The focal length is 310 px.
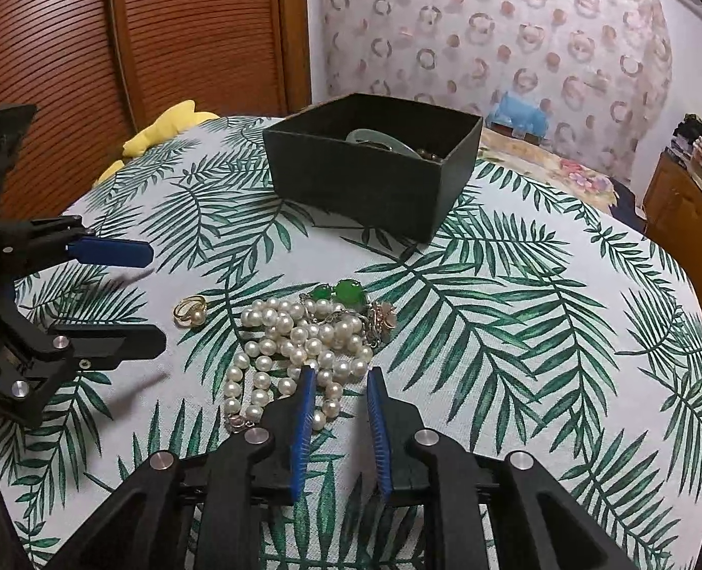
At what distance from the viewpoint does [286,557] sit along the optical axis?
8.0 centimetres

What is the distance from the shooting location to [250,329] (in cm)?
15.1

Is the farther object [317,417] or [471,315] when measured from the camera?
[471,315]

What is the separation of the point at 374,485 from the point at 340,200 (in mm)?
167

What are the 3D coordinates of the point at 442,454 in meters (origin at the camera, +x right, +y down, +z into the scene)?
(0.023, 0.042, 0.067)

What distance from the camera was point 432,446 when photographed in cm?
7.0

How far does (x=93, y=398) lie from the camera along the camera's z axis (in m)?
0.118

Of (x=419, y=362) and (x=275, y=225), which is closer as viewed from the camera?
(x=419, y=362)

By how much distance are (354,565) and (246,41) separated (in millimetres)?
1403

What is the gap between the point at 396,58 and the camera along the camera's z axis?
5.434 ft

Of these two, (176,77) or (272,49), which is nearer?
(176,77)

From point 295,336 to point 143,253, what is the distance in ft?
0.412

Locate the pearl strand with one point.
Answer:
[292,349]

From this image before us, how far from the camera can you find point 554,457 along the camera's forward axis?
0.100 metres

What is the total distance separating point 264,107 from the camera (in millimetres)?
1163

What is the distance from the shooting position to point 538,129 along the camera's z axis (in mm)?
1443

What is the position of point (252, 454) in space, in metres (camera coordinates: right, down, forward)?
(-0.024, 0.041, 0.066)

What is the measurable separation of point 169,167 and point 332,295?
285 millimetres
